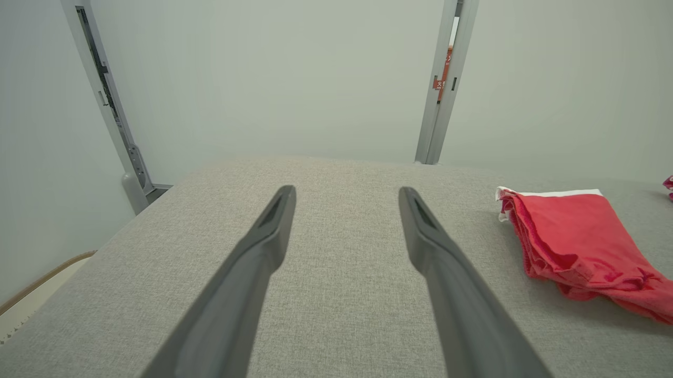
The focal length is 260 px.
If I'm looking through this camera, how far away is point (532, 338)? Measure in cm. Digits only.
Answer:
21.8
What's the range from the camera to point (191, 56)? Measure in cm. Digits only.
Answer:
73.6
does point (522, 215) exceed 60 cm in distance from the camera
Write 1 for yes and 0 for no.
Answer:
0
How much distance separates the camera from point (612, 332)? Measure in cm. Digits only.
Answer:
22.2
